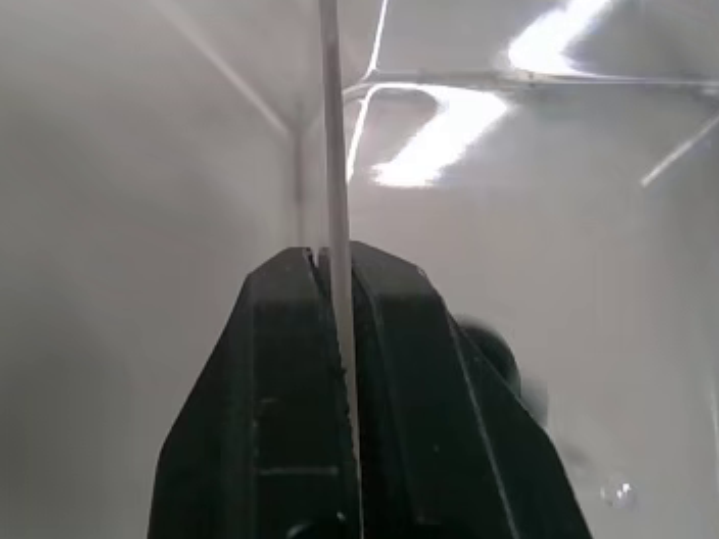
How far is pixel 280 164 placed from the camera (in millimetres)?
149

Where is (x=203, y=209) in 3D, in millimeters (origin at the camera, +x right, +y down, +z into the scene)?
(-28, -11, 142)

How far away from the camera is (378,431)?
0.067 metres

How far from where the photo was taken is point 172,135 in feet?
0.477

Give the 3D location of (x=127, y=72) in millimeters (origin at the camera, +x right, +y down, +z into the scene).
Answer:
(-44, -37, 147)

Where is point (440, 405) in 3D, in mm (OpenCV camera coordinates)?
(6, 11, 68)

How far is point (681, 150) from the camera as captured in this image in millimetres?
182

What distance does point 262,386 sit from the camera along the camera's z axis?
0.218 ft

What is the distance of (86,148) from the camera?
14.0 centimetres

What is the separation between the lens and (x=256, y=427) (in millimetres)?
63

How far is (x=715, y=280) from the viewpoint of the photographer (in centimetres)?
17.5

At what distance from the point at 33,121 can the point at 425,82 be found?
81 mm

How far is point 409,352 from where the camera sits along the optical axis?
0.072 m
